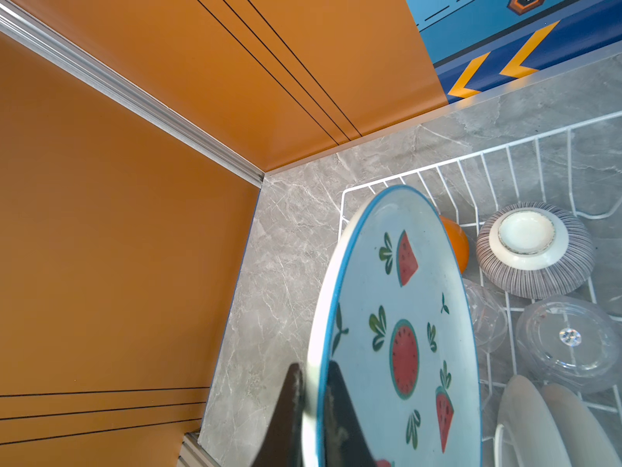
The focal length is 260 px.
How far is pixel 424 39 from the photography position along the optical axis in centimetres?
41.8

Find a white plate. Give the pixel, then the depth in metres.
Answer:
[393,323], 0.143 metres

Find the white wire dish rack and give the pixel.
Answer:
[516, 146]

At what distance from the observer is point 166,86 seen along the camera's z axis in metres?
0.62

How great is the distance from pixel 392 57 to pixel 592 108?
0.29m

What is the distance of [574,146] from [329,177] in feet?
1.44

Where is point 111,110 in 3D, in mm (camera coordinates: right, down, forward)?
(-477, -276, 625)

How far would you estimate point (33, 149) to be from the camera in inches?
20.72

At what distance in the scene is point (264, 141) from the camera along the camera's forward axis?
0.75 m

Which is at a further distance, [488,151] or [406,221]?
[488,151]

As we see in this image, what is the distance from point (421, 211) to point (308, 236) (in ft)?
1.54

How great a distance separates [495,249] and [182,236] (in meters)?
0.71

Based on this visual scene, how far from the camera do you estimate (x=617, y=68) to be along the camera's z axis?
1.118ft

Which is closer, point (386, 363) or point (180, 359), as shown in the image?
point (386, 363)

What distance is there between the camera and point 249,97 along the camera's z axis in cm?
60.6

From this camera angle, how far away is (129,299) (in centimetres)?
63.2

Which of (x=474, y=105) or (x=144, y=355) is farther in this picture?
(x=144, y=355)

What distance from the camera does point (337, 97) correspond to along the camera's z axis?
559 millimetres

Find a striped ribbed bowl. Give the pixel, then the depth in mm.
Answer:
(535,246), 275 mm

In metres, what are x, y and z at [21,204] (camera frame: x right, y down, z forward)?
(-0.562, -0.054, 0.512)
